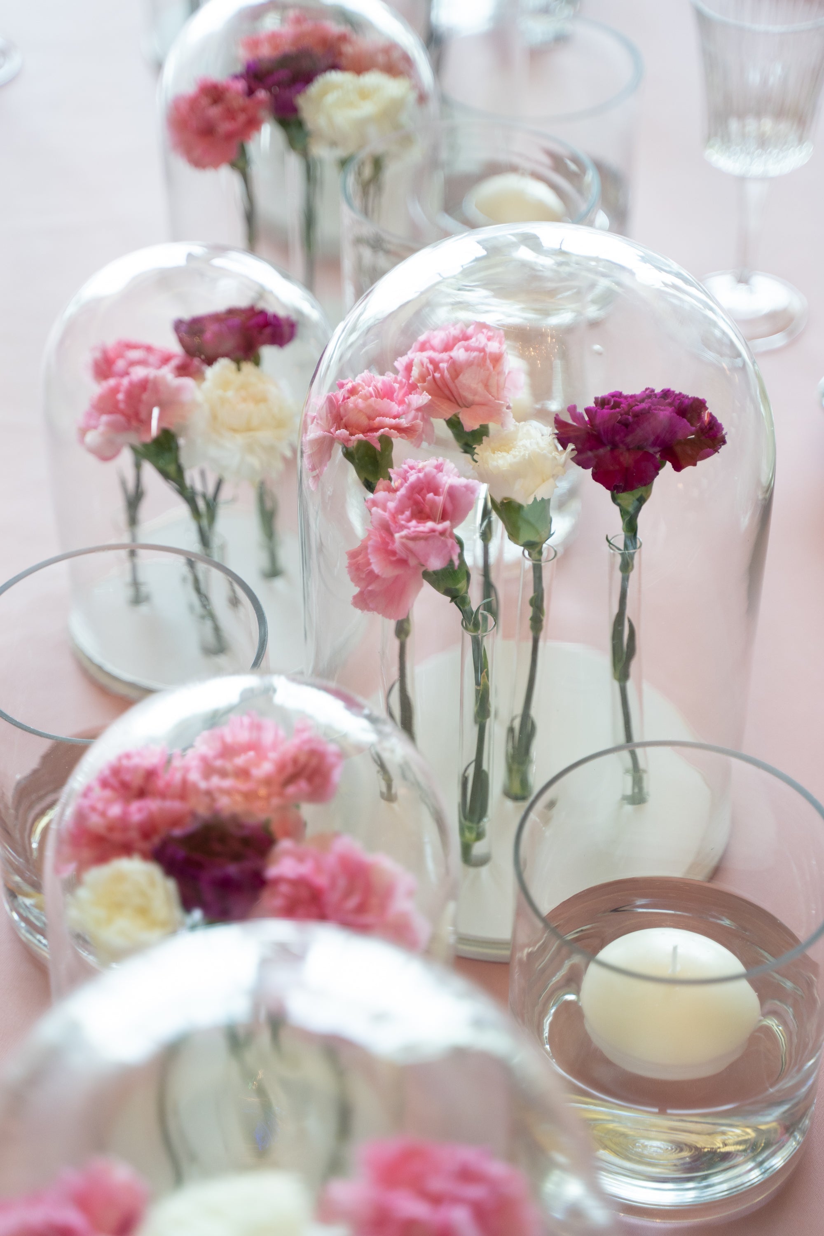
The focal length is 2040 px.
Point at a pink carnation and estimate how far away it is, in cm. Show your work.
Pixel: (344, 890)
Endpoints: (267, 868), (427, 923)
Apparent size = √((427 - 267)² + (923 - 868)²) = 169 px
Physical size ≈ 4.9 cm
Depth = focal length × physical size / apparent size = 2040 × 4.9 / 169 = 59.1 cm
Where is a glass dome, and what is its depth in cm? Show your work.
Pixel: (498, 524)
Endpoints: (508, 949), (527, 228)
Apparent size = √((527 - 508)² + (949 - 228)²) = 721 px
Physical size ≈ 28.2 cm
Depth = focal length × physical size / apparent size = 2040 × 28.2 / 721 = 79.8 cm
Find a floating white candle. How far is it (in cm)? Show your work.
Pixel: (668, 1007)
Endpoints: (581, 986), (756, 1024)
Apparent size = √((756 - 581)² + (1024 - 986)²) = 179 px
Physical size ≈ 6.1 cm
Depth = focal length × physical size / apparent size = 2040 × 6.1 / 179 = 69.5 cm
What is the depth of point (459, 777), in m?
0.80
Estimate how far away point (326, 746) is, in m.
0.62
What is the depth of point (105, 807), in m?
0.61
